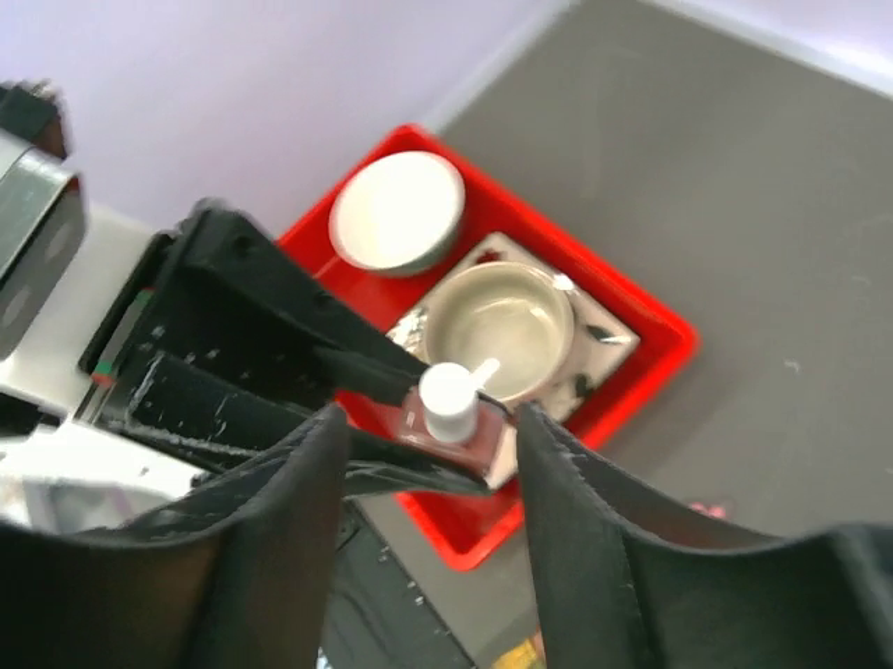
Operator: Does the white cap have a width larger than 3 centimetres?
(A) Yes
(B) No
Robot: (B)
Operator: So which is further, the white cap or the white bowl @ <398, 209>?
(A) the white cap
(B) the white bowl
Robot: (B)
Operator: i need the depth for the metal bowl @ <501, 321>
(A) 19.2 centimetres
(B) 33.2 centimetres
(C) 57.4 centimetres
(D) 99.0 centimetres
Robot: (C)
